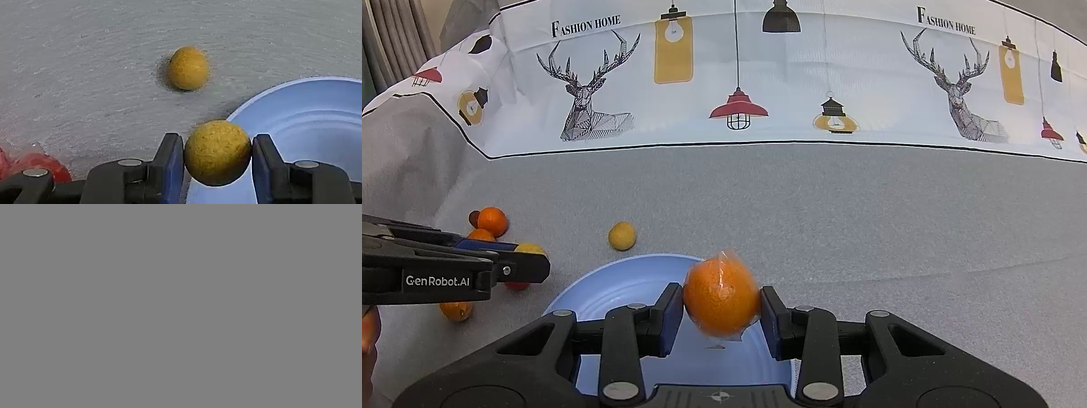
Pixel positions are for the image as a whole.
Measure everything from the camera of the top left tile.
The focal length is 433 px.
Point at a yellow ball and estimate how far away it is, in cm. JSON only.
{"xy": [217, 153], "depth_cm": 14.2}
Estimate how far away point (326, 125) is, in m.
0.273
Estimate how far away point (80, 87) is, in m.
0.270
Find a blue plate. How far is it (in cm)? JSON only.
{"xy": [350, 116], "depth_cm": 27.7}
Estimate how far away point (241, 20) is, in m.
0.333
